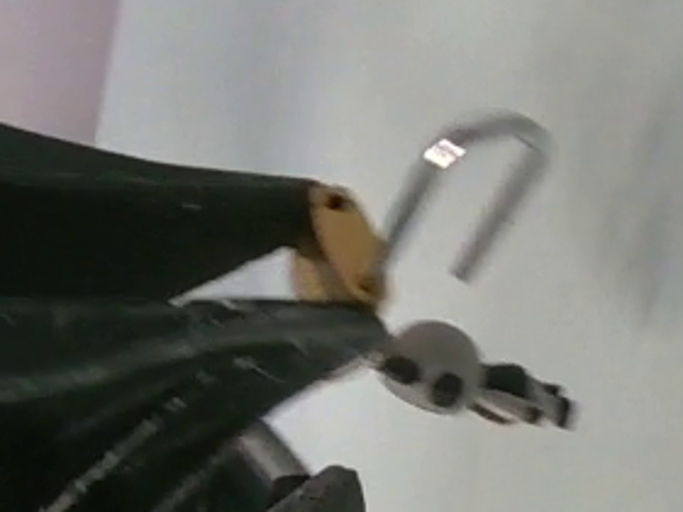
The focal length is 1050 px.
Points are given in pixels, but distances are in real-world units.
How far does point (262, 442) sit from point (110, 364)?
307 millimetres

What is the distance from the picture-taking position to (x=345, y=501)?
0.128m

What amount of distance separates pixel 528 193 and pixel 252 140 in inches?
7.97

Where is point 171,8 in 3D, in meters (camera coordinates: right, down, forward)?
(-0.086, -0.131, 0.608)

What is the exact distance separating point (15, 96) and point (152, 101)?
0.156m

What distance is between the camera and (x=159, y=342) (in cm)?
19.4

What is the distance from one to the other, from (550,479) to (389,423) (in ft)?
0.310

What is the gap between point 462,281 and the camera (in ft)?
1.216

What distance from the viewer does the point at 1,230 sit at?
0.693 ft

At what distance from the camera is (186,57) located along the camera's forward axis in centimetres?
58.8

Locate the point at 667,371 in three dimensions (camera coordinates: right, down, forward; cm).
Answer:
(9.2, 3.3, 28.6)

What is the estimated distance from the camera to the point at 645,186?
11.76 inches

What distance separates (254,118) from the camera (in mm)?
518

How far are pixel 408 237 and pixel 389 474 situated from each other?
0.300 feet

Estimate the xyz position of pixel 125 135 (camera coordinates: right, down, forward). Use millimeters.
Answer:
(-121, -69, 663)

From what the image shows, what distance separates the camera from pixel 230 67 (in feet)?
1.776

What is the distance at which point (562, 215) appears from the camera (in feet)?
1.079
